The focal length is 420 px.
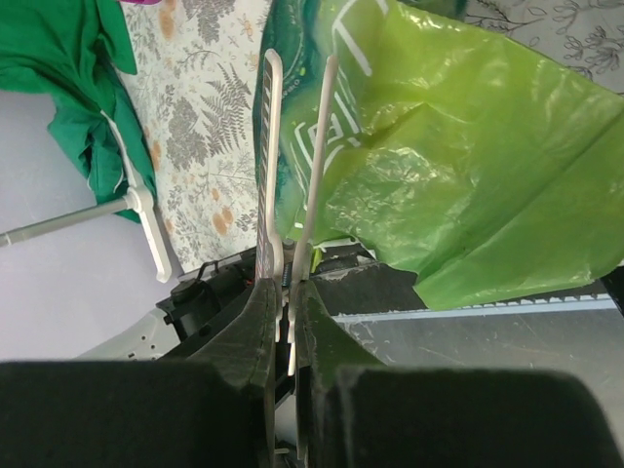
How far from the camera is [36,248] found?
2.600 ft

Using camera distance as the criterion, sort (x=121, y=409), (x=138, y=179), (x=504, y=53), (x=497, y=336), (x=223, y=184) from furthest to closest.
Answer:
1. (x=138, y=179)
2. (x=223, y=184)
3. (x=497, y=336)
4. (x=504, y=53)
5. (x=121, y=409)

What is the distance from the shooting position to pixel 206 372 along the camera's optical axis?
0.111ft

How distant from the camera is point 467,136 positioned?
0.15m

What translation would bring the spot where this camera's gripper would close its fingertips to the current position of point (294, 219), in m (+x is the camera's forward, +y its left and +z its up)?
(0.004, -0.002, 0.025)

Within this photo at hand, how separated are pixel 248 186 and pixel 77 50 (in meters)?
0.43

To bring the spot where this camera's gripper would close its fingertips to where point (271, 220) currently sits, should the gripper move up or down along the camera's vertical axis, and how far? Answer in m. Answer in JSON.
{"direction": "up", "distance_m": 0.025}

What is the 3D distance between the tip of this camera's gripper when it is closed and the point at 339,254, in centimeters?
34.8

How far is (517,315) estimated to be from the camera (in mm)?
356

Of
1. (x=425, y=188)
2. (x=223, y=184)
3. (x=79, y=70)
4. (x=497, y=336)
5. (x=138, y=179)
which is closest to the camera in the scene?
(x=425, y=188)

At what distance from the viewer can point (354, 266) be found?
48.0 centimetres

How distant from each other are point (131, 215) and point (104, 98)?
0.25 metres

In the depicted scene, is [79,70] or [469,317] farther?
[79,70]

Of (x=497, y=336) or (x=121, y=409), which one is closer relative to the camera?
(x=121, y=409)

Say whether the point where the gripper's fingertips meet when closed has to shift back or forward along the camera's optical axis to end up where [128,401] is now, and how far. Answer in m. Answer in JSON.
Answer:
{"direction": "back", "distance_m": 0.117}

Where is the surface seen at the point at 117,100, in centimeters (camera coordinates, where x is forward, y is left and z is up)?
(74.5, 35.3, 24.1)

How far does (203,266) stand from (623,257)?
675 millimetres

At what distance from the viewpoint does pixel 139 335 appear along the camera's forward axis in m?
0.56

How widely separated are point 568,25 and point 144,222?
0.78 metres

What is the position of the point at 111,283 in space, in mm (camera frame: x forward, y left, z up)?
(861, 422, -104)

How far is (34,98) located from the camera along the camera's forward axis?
33.24 inches

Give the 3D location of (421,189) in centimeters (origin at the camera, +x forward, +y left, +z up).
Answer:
(15.9, -4.0, 1.6)

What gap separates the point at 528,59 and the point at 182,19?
525mm

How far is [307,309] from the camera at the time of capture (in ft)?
0.37

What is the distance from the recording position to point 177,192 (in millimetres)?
767

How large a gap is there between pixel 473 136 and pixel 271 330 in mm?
100

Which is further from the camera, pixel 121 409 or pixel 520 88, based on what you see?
pixel 520 88
